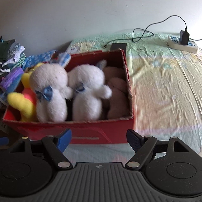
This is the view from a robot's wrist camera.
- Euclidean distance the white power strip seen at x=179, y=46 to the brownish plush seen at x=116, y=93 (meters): 0.463
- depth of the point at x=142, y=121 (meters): 0.289
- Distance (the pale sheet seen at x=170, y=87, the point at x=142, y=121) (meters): 0.157
